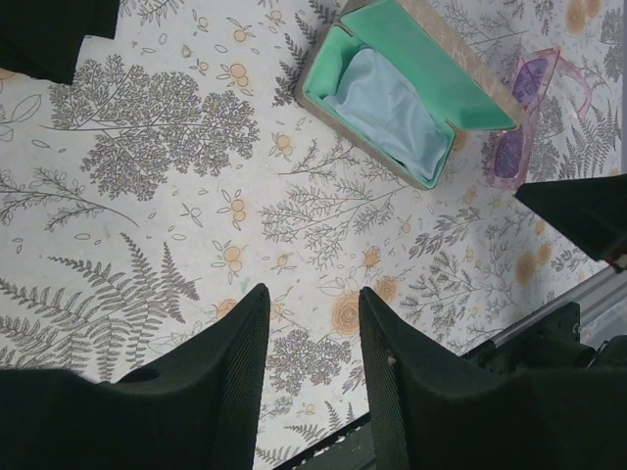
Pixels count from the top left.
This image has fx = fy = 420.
depth of the light blue cloth at (378, 103) = 34.8cm
the smooth green-lined case at (398, 26) approach depth from the jaw tips = 21.4cm
